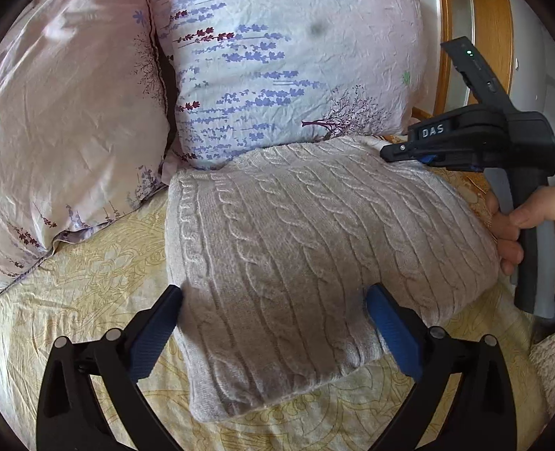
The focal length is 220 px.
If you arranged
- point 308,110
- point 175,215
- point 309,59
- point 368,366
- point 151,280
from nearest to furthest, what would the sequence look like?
point 368,366 < point 175,215 < point 151,280 < point 309,59 < point 308,110

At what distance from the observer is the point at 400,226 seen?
5.28 inches

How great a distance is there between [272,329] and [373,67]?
0.955 feet

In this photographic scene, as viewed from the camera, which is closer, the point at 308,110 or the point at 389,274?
the point at 389,274

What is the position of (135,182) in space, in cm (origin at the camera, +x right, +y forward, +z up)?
(-16.2, 21.3, 4.9)

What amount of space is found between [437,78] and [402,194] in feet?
1.773

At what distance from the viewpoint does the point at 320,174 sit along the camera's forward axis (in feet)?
0.594

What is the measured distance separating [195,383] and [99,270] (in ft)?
0.601

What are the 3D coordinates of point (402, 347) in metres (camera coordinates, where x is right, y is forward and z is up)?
(0.049, 0.067, -0.048)

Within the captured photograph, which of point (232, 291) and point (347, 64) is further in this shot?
point (347, 64)

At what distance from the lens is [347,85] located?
0.715ft

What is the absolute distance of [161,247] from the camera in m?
0.195

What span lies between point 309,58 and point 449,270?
23.7 cm

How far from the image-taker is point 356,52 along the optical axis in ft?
0.616

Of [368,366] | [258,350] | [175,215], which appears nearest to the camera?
[258,350]

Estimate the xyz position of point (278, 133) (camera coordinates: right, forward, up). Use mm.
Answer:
(1, 250, 110)

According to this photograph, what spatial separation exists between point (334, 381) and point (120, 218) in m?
0.286

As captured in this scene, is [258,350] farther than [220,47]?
No

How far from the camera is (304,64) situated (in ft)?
0.634

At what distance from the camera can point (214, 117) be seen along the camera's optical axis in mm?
224

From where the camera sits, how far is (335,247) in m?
0.125

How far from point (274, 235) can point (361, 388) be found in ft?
0.365

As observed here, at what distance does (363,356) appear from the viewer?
0.308 ft
